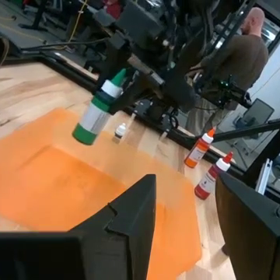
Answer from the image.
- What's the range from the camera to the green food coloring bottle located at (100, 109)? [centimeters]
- ~36.0 centimeters
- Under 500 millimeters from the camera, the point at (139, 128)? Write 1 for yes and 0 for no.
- 0
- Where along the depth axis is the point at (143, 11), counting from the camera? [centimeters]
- ~28.5 centimeters
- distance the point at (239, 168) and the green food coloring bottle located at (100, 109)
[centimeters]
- ~60.7 centimeters
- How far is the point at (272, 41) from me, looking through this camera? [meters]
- ~3.863 meters
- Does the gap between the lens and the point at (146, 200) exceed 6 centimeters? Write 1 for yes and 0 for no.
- 1
